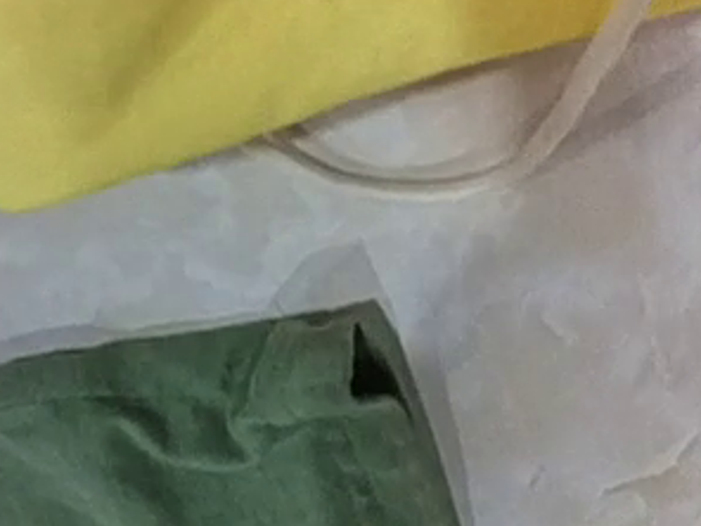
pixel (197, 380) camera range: 18.0 cm
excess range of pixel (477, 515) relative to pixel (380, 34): 7.7 cm
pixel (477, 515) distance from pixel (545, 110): 9.5 cm
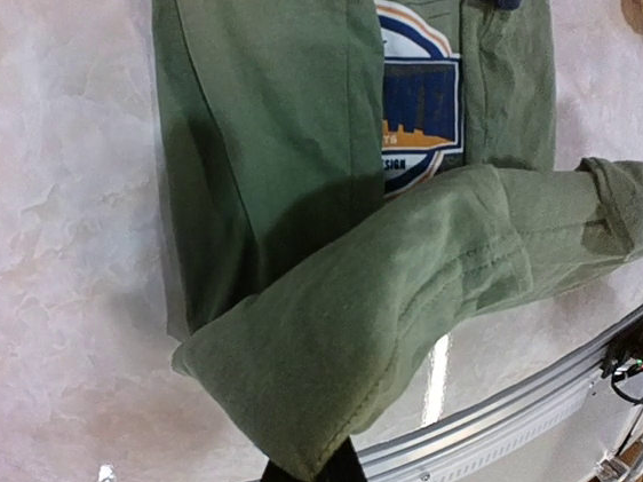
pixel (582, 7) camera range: 23.3 cm
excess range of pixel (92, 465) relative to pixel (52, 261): 5.5 cm
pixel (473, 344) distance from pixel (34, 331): 32.9 cm
